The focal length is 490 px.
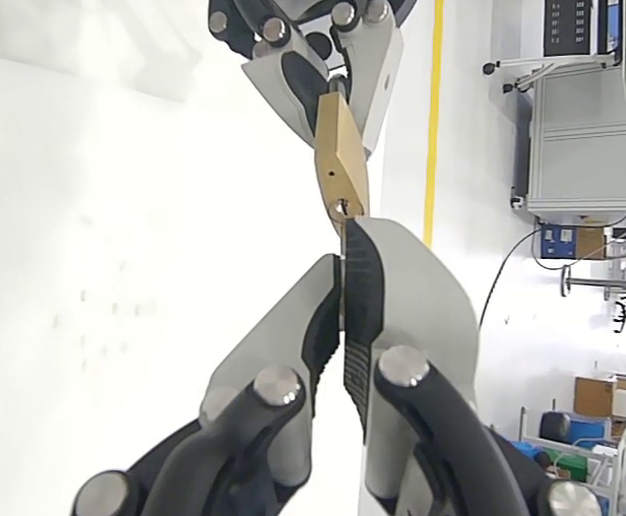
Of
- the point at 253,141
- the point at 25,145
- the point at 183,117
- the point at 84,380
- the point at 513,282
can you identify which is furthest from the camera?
the point at 513,282

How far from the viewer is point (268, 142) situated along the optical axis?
439 millimetres

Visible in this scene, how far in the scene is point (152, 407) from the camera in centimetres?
36.4

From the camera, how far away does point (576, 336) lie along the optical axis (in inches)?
190.98

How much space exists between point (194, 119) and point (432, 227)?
2.020 metres

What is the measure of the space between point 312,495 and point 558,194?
302.9 centimetres

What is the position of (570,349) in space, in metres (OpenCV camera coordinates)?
(2.557, 0.901, 4.682)

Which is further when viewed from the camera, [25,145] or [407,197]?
[407,197]

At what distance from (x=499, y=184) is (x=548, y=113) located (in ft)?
1.966

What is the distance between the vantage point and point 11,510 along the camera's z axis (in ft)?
0.956

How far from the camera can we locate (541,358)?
3.889m

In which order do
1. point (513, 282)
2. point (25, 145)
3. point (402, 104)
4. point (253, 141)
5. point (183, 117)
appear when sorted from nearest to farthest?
point (25, 145)
point (183, 117)
point (253, 141)
point (402, 104)
point (513, 282)

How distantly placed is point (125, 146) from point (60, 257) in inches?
3.52

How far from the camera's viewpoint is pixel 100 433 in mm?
333

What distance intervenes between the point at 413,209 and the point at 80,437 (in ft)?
6.402

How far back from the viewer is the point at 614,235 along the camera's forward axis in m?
3.720

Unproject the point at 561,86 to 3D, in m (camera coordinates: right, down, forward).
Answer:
(1.576, -1.082, 2.964)

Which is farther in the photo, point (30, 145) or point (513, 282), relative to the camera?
point (513, 282)

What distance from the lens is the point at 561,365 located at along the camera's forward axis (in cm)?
440.7

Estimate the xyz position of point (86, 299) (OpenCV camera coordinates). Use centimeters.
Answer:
(-15.2, 2.7, 32.3)

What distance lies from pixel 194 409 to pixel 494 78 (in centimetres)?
293.6

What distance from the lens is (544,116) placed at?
3.044 metres
